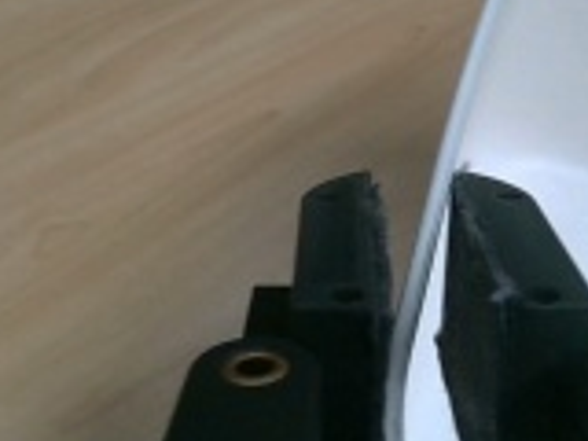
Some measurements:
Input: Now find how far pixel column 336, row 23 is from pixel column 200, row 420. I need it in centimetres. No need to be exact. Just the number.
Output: 32
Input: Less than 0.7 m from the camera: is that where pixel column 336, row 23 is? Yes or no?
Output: Yes
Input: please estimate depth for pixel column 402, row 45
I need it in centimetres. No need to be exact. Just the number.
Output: 36
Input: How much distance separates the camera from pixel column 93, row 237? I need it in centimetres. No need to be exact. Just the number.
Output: 27
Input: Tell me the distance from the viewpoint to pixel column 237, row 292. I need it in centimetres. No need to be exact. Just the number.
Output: 26
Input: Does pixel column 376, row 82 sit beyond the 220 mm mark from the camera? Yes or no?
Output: Yes
